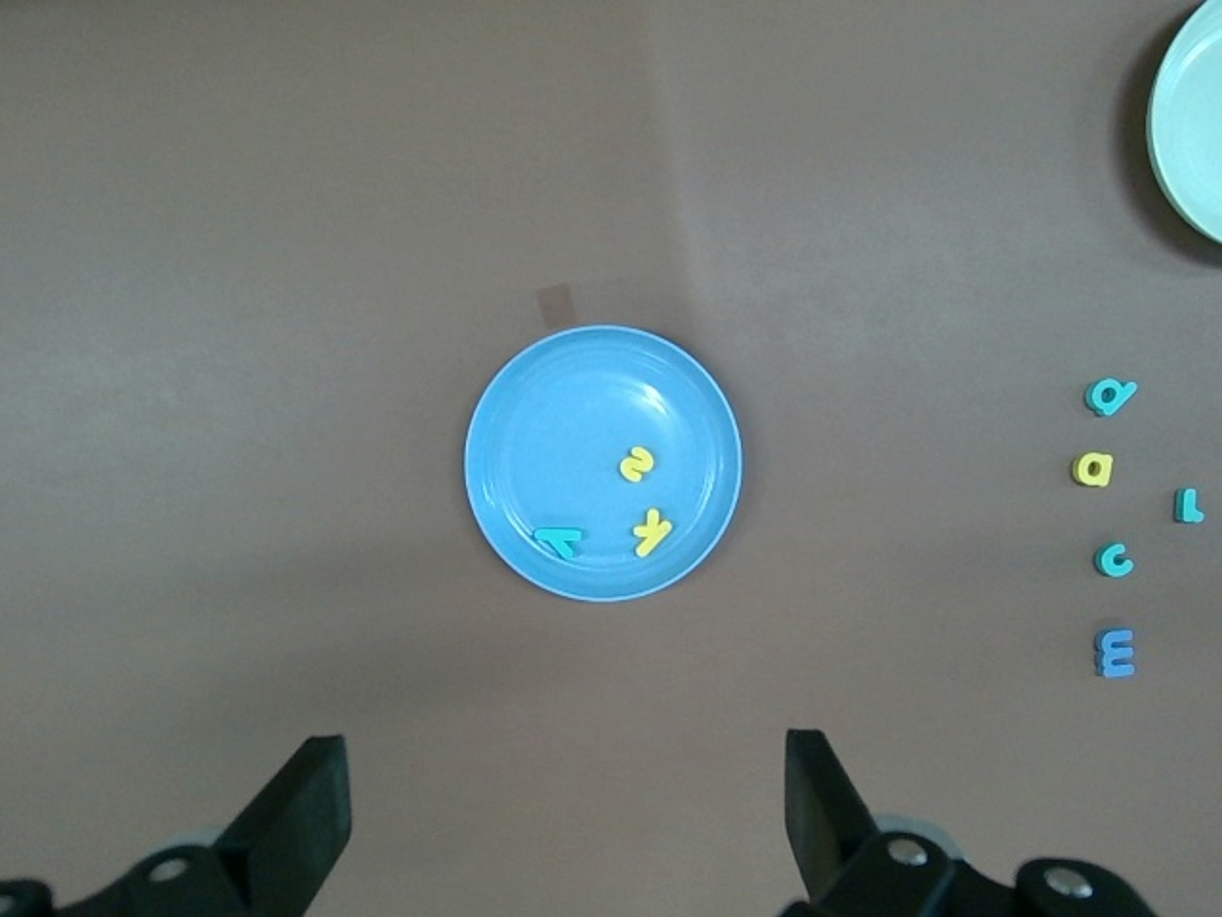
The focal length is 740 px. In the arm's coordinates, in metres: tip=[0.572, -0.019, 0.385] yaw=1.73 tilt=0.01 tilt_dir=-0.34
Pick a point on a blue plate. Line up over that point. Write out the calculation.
Blue plate: at (592, 392)
Where the gripper would land: (606, 500)
Gap right in the picture ≈ -0.008 m
Gap up in the picture ≈ 0.079 m
Picture right, in the arm's axes = (cos(yaw), sin(yaw)) = (cos(1.73), sin(1.73)) = (-0.159, 0.987)
Picture up, in the arm's axes = (-sin(yaw), cos(yaw)) = (-0.987, -0.159)
Move = gap right · picture right + gap up · picture up = -0.008 · (-0.159, 0.987) + 0.079 · (-0.987, -0.159) = (-0.077, -0.020) m
Target = tip + move = (0.572, -0.019) + (-0.077, -0.020) = (0.495, -0.039) m
Length of the move = √((-0.077)² + (-0.020)²) = 0.080 m
Lined up before the move (within 0.02 m)? 0.080 ≥ 0.02, so no
